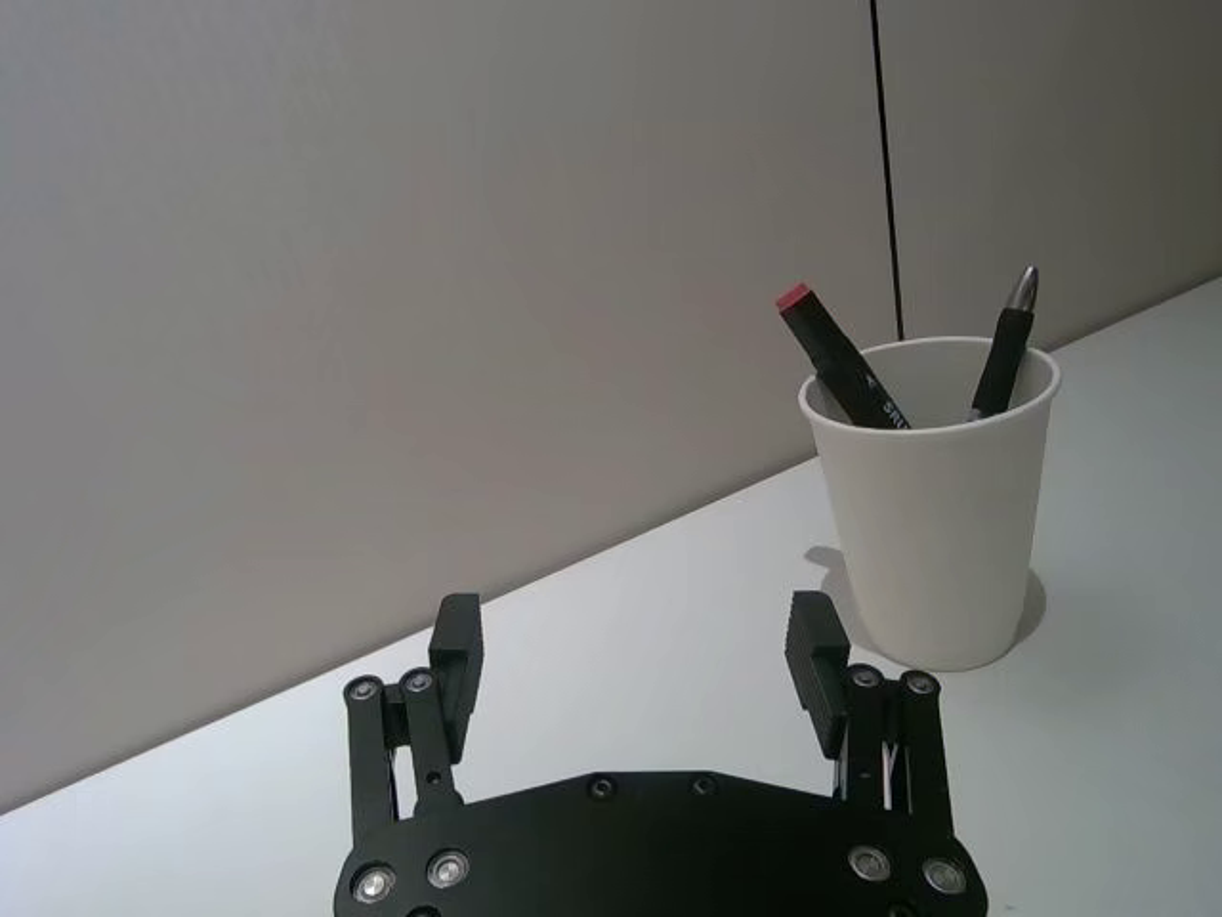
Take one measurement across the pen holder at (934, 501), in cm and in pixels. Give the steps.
Actual size ≈ 13.2 cm
Opposite edges: (886, 656), (938, 336)
Size in pixels = √((938 - 886)² + (656 - 336)²) = 324 px
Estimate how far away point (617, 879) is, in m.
0.102
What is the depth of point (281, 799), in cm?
32.2
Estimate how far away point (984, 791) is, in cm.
24.6
